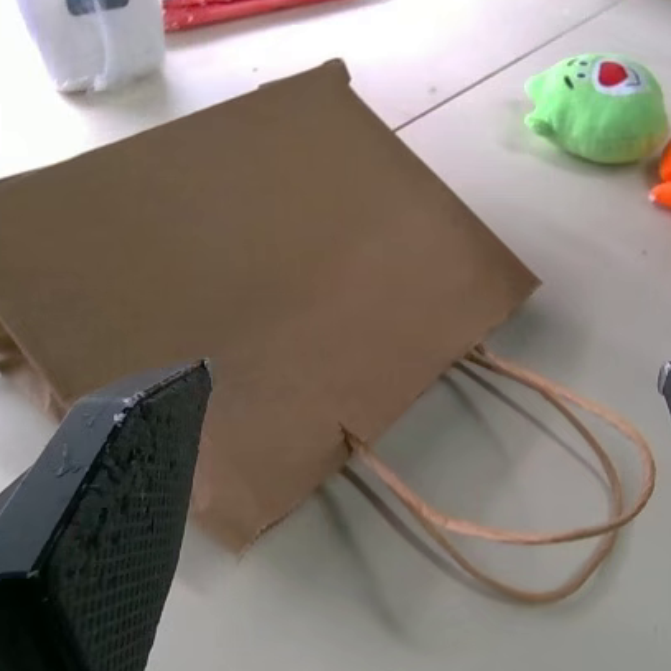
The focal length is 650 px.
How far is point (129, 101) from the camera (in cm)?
44.3
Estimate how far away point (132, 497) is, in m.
0.07
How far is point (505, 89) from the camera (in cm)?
48.7
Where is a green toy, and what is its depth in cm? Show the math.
Position in the image: (599, 103)
Endpoints: (534, 109), (665, 109)
Span in the image = 665 - 534 = 131 px
True span ≈ 8.1 cm
Depth = focal length * true span / span in the image = 650 * 8.1 / 131 = 40.2 cm
